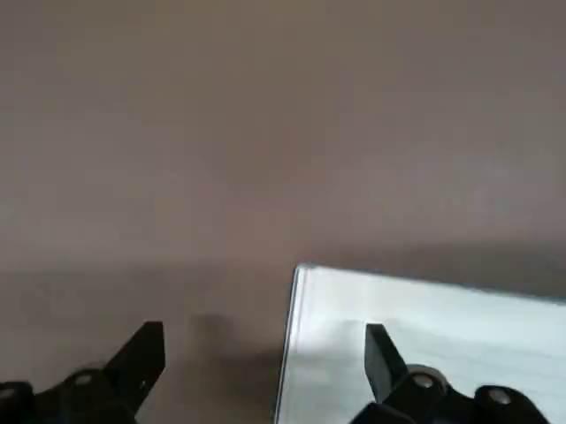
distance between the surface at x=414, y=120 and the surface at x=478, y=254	74 millimeters
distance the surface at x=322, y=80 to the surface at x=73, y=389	163 millimeters
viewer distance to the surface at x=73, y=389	91 millimeters
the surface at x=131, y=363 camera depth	112 millimeters
